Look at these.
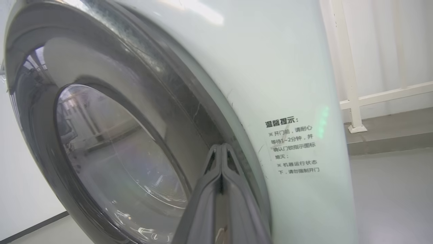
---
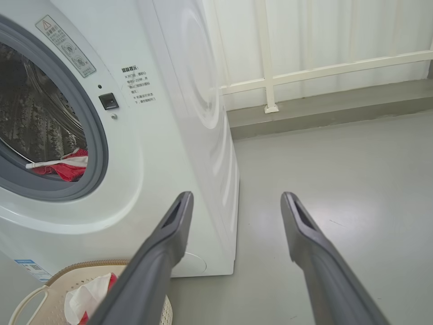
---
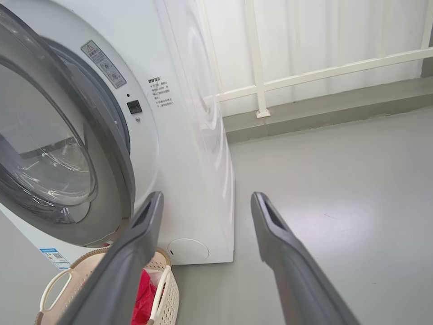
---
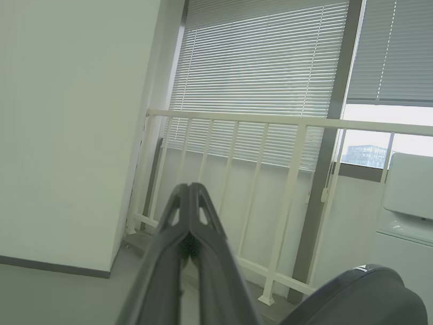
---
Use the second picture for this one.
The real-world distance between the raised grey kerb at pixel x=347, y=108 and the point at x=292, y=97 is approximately 29.4 cm.
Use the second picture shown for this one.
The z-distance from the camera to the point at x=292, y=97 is 116.2 cm.
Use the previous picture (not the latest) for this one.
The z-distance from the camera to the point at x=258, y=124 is 111.3 cm.
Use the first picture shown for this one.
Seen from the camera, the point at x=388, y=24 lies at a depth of 63.1 cm.
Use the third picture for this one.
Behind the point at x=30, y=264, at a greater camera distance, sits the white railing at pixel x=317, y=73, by 32.3 cm.
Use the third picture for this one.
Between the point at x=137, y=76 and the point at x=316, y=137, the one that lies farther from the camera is the point at x=316, y=137.
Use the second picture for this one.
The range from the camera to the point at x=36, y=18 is 26.5 cm.
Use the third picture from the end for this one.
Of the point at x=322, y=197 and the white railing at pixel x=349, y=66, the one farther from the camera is the white railing at pixel x=349, y=66.
